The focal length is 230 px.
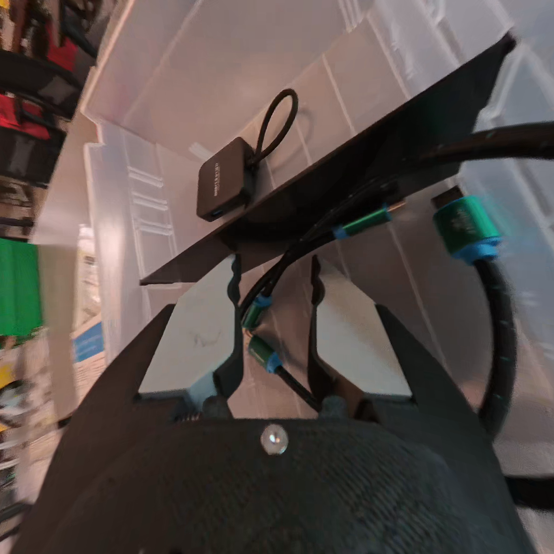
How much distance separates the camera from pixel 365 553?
1.45 inches

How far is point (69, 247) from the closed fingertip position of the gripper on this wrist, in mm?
597

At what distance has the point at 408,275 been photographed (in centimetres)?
13.8

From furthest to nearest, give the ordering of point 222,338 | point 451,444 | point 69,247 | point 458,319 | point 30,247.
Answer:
1. point 30,247
2. point 69,247
3. point 458,319
4. point 222,338
5. point 451,444

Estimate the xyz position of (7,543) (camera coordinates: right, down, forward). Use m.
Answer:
(-4.434, 4.372, 3.818)

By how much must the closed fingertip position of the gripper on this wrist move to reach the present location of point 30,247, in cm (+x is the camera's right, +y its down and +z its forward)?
(-75.1, -7.4, 55.5)

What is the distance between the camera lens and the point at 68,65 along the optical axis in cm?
250.1

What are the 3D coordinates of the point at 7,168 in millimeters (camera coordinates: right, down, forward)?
(-2041, -819, 1761)

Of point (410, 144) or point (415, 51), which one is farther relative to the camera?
point (415, 51)

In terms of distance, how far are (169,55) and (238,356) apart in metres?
0.202

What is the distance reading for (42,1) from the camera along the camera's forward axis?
2.323 m

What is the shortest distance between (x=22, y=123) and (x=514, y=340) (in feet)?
8.653

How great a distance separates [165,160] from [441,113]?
213mm

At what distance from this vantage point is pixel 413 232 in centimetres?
13.8

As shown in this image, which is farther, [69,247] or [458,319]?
[69,247]

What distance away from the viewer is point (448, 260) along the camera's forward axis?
0.418ft

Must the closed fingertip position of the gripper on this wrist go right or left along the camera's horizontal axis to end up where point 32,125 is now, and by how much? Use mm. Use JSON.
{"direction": "left", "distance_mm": 1735}

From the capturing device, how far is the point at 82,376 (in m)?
0.458

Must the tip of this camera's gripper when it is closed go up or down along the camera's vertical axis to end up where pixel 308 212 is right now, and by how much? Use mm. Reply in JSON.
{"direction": "up", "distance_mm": 19}

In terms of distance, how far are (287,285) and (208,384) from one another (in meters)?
0.126

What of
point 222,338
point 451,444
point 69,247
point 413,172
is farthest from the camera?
point 69,247

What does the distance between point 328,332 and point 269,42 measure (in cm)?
20.2

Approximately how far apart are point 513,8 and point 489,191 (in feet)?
0.270

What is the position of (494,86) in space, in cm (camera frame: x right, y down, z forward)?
(6.9, -6.0, 7.4)

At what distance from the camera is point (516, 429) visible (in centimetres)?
11.1

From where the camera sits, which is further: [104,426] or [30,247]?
[30,247]

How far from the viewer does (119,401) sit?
6.0cm
